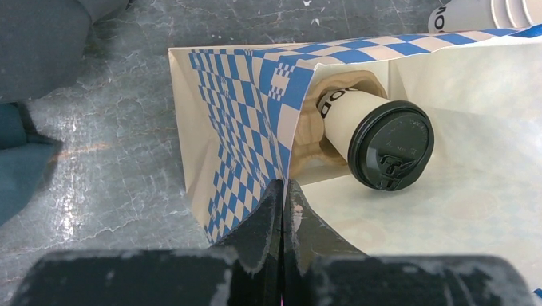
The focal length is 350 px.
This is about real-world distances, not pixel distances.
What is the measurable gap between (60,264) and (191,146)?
0.305m

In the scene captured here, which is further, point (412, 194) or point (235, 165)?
point (412, 194)

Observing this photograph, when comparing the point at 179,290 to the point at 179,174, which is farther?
the point at 179,174

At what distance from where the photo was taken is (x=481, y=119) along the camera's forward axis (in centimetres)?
30.1

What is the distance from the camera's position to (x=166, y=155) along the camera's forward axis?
1.210 ft

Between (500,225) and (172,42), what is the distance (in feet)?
1.134

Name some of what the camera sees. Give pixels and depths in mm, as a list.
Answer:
- blue-checked paper bag (239, 112): 179 mm

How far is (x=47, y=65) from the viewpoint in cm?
24.8

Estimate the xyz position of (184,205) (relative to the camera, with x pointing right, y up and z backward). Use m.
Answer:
(-0.093, -0.057, -0.380)

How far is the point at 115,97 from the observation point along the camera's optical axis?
0.347 meters

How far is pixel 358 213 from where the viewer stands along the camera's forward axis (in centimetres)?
30.6

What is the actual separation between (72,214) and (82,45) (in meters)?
0.170

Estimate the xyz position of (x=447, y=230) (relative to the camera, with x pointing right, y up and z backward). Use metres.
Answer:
(0.140, -0.062, -0.267)

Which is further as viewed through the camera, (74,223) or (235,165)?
(74,223)

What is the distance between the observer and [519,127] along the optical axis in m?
0.274

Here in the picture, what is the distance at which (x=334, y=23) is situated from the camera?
426mm

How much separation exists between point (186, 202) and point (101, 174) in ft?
0.289

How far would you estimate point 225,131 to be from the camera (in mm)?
218
